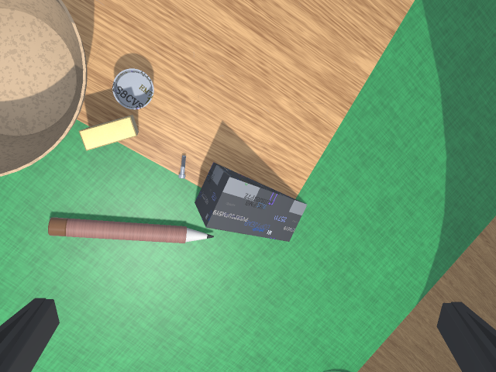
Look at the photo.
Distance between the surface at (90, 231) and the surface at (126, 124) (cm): 11
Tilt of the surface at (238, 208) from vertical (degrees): 52
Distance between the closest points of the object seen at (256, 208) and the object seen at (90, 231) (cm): 2
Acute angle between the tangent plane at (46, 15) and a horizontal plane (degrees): 75
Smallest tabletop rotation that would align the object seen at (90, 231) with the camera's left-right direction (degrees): 8
